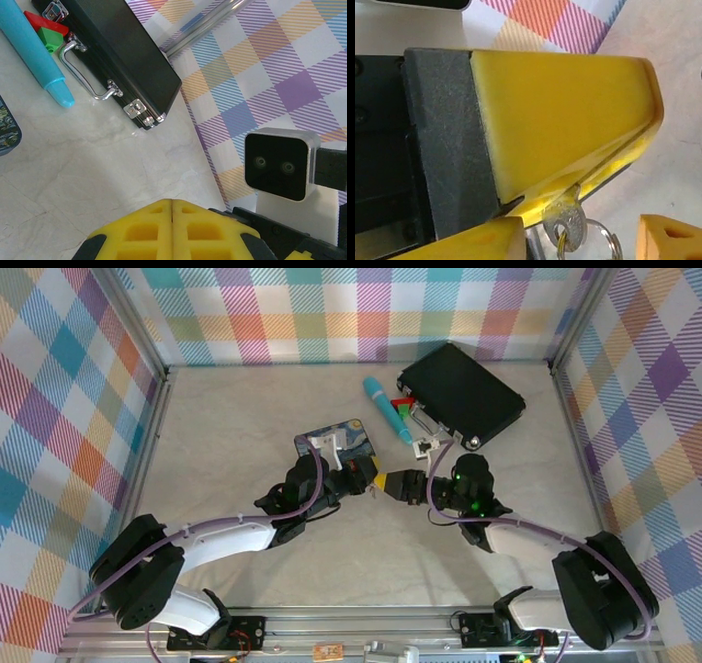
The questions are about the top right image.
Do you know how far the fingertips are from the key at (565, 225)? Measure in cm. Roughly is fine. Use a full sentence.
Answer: The key at (565, 225) lies roughly 1 cm from the fingertips.
